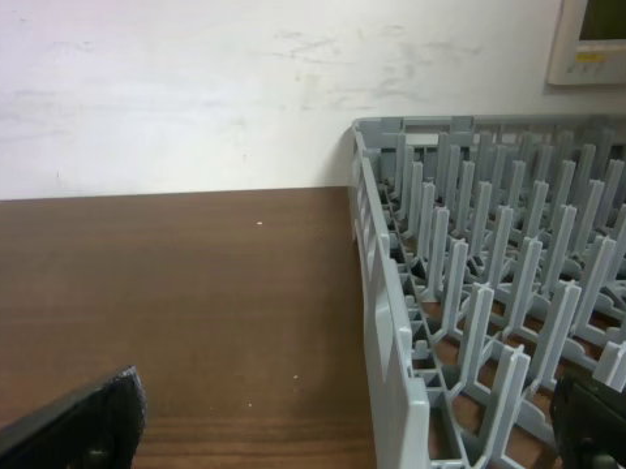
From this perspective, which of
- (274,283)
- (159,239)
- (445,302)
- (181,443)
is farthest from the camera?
(159,239)

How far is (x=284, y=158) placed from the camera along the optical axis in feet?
1.978

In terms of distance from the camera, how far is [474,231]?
0.407m

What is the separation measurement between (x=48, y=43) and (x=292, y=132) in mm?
312

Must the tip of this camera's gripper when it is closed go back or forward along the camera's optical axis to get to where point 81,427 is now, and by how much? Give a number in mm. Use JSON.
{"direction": "back", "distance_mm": 18}

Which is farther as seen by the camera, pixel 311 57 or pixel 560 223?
pixel 311 57

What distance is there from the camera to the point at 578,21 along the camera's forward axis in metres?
0.515

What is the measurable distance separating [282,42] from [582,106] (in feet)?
1.406

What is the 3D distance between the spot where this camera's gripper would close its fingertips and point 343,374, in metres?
0.235

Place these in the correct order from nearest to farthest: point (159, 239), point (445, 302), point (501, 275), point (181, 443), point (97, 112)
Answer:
point (181, 443) < point (445, 302) < point (501, 275) < point (159, 239) < point (97, 112)

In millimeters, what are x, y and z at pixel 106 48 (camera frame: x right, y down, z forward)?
(-254, -229, 535)

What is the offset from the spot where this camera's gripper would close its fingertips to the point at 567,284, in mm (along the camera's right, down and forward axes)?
(149, -4, 151)

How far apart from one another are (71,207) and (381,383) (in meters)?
0.528

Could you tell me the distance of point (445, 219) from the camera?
34.0cm

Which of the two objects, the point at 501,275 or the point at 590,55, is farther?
the point at 590,55

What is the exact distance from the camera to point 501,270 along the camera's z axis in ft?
1.229

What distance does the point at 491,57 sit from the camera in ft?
1.771

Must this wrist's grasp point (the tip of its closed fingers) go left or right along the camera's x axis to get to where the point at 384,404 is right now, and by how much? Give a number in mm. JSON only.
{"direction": "right", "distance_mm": 34}

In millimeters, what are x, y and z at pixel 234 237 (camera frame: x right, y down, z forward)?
(-92, 4, 507)

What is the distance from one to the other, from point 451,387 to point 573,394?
0.229 meters

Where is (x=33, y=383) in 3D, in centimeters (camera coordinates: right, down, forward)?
(-20.8, 11.2, 32.9)

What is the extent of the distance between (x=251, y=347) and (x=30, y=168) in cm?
46.8

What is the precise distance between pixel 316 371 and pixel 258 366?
0.148 ft

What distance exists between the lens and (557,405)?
0.089 metres

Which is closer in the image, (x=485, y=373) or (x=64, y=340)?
(x=485, y=373)

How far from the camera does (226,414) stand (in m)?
0.294

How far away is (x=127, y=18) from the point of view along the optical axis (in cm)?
51.9
